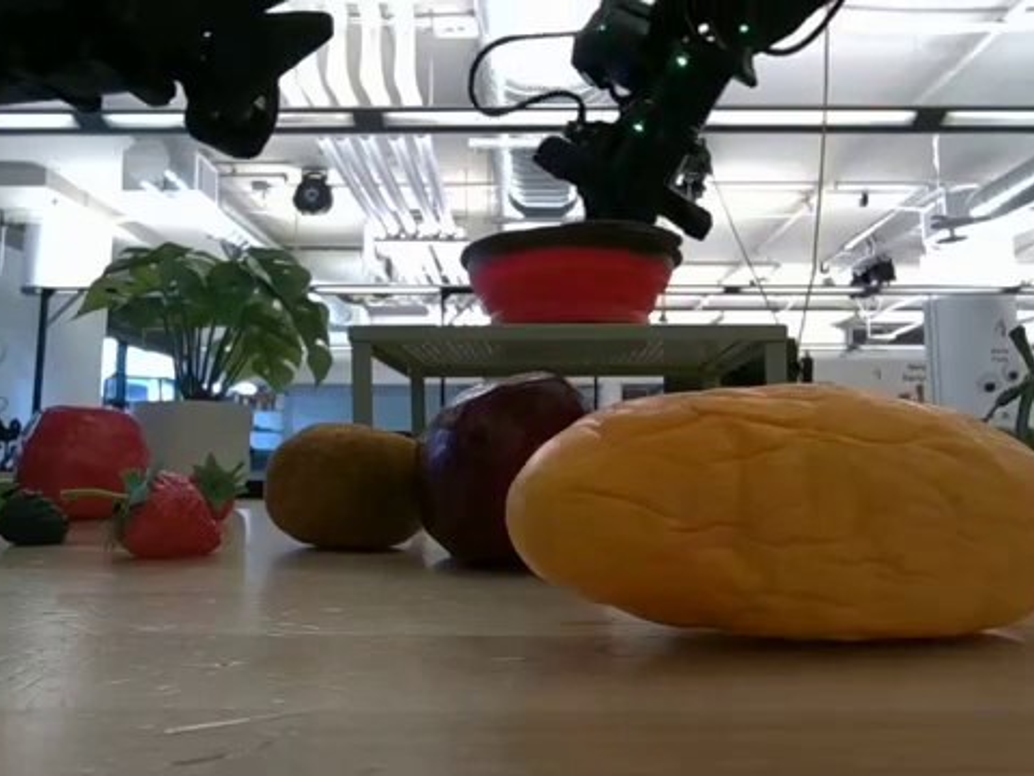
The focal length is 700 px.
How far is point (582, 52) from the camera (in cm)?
60.8
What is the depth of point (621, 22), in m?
0.58
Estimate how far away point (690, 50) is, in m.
0.55
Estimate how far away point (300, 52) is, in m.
0.35
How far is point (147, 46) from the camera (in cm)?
31.4
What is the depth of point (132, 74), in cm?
34.3
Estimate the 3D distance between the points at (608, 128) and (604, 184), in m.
0.09
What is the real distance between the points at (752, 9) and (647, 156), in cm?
12.8
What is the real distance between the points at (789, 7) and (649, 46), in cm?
10.9
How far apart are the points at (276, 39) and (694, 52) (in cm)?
33.2
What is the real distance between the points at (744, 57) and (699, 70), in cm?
3.4
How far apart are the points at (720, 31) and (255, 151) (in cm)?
37.2
